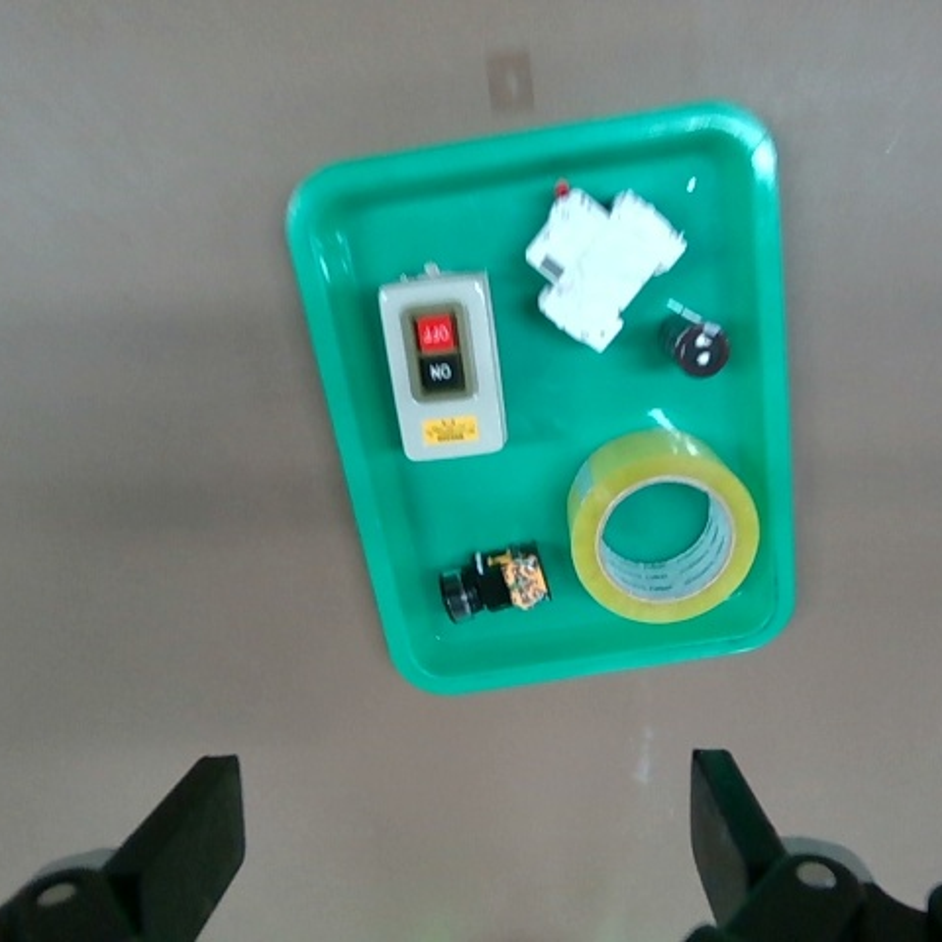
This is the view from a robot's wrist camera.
the tape z distance from camera (cm): 46.6
the green tray depth (from camera) (cm): 42.4
width (the green tray) (cm): 26.0
distance the green tray at column 462, row 207 to the tape at column 689, row 583 (cm): 25.9
the tape grasp width (cm): 10.8
